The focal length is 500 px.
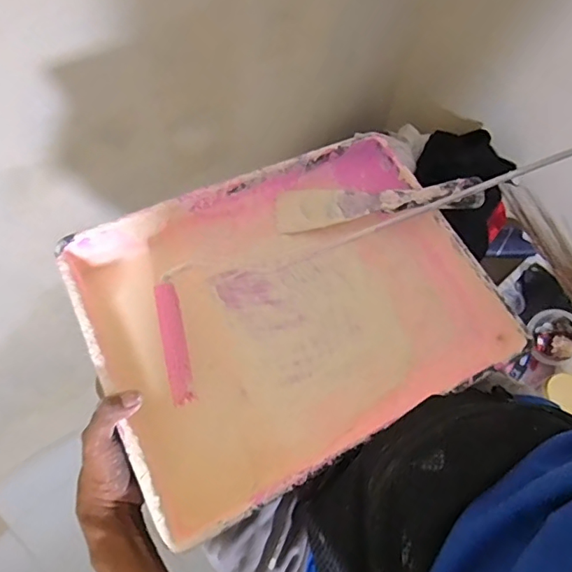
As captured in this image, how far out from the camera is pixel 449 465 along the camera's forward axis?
13.33 inches

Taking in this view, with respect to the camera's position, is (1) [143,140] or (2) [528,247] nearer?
(1) [143,140]

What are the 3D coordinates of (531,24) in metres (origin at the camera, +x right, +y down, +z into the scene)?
(0.481, -0.512, 0.981)

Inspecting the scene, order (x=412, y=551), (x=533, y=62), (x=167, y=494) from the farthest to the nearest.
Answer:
1. (x=533, y=62)
2. (x=167, y=494)
3. (x=412, y=551)

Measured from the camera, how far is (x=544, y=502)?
29.1 cm

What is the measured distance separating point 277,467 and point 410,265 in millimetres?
239

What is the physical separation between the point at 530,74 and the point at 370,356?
3.118 feet

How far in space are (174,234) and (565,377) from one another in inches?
36.04

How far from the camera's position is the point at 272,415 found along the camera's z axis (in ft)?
1.491

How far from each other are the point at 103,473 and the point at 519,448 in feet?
1.002

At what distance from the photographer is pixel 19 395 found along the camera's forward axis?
4.885 ft

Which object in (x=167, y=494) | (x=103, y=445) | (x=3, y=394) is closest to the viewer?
(x=103, y=445)

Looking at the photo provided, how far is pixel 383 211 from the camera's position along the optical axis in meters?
0.506

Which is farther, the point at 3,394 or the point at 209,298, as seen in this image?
the point at 3,394

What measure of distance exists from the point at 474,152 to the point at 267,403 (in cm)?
92.6

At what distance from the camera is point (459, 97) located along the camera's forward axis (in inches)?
46.95

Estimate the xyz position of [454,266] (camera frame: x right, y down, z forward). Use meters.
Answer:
(0.173, -0.020, 0.514)

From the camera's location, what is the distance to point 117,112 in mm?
845

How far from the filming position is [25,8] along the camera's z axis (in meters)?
0.656

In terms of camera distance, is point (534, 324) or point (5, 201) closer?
point (5, 201)

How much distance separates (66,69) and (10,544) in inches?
88.06

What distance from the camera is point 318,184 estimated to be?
0.548 metres

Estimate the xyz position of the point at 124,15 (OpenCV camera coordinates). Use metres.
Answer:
(-0.243, -0.406, 0.752)
